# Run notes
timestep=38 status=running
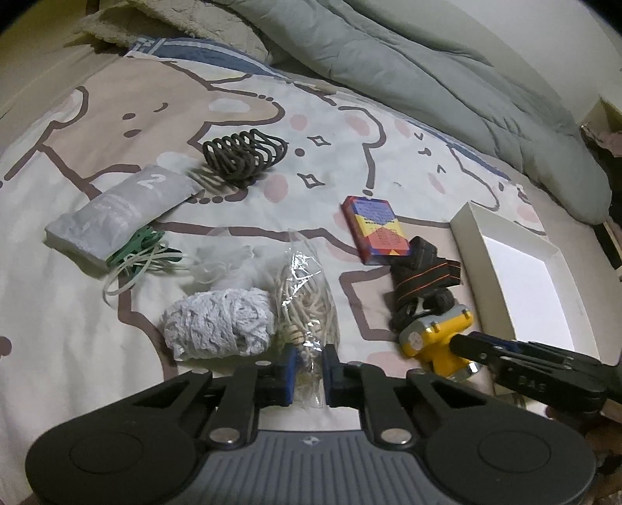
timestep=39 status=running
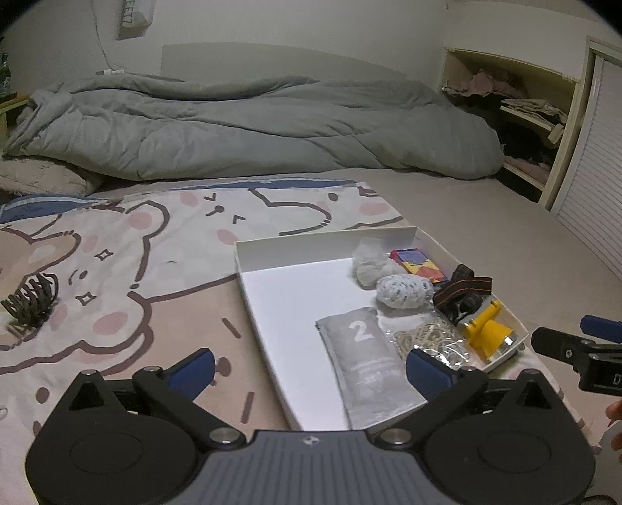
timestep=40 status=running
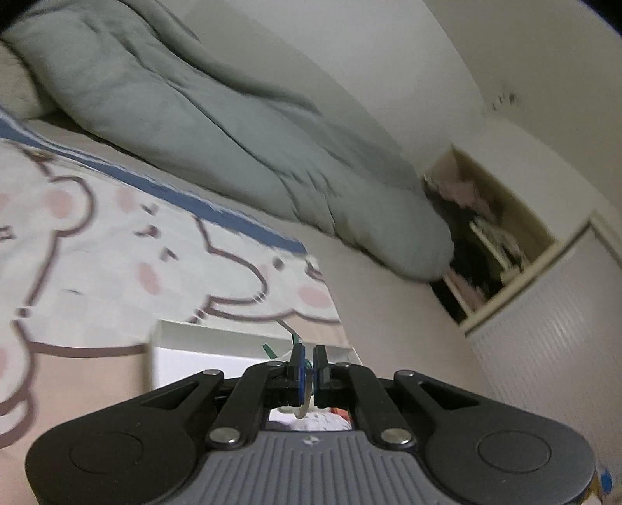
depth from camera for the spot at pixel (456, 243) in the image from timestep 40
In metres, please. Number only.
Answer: 1.404
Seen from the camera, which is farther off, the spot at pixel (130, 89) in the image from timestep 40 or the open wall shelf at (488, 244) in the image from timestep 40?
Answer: open wall shelf at (488, 244) in the image from timestep 40
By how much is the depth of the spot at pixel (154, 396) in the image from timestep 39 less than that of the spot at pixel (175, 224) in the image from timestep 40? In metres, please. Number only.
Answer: 0.333
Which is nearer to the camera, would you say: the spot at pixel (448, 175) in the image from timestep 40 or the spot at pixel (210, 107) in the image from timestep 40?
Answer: spot at pixel (210, 107) in the image from timestep 40
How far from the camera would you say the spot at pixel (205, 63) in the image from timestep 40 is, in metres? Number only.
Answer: 0.612
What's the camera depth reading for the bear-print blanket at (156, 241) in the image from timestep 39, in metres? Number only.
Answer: 0.424
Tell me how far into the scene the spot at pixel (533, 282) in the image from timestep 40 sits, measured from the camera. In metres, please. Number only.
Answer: 0.963
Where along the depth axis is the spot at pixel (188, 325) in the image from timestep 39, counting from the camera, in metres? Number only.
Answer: 0.315
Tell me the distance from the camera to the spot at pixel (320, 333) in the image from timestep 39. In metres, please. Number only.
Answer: 0.333
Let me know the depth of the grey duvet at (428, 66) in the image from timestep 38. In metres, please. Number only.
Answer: 0.583
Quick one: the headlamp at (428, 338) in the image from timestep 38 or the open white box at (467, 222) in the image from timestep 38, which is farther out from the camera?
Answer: open white box
